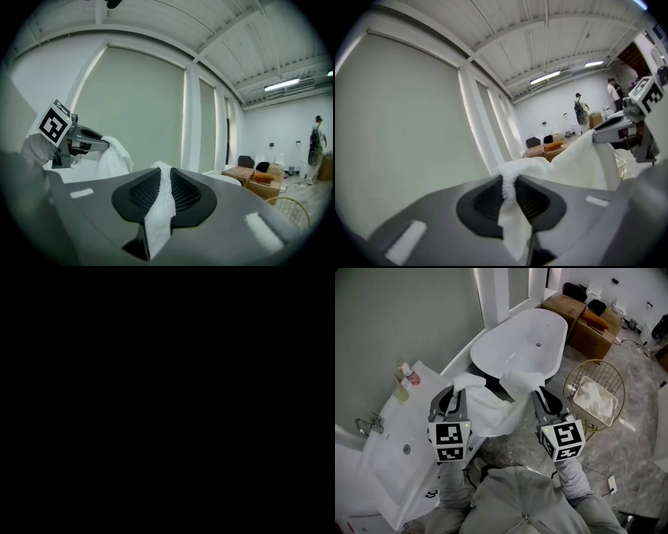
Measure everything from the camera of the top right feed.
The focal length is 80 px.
Quick one: the surface at (445, 163) or the surface at (532, 142), which is farther out from the camera?
A. the surface at (532, 142)
B. the surface at (445, 163)
A. the surface at (532, 142)
What is the Euclidean distance between the surface at (457, 106) and the surface at (522, 59)?
A. 112 cm
B. 221 cm
B. 221 cm
From where this photo was taken, how far away is the surface at (457, 106)?
A. 99 cm
B. 47 cm
A. 99 cm
Farther one, the surface at (463, 105) or the surface at (522, 59)?
A. the surface at (463, 105)
B. the surface at (522, 59)
B. the surface at (522, 59)
Work out how far the surface at (474, 73) is from the camera's viewpoint.
A. 78 cm
B. 154 cm
B. 154 cm
Can you tell how far the surface at (475, 90) is from the camera?
A. 61 cm
B. 122 cm
B. 122 cm
